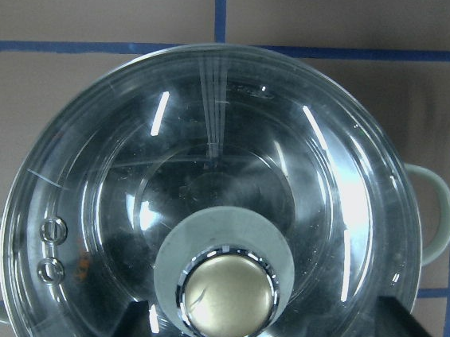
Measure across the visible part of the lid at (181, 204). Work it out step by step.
True size ≈ 23.5 cm
Edges: (7, 204), (416, 204)
Apparent size = 416 - 7 = 409 px
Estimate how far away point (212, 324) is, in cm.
15.8
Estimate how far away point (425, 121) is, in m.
0.35
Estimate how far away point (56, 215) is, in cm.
22.0
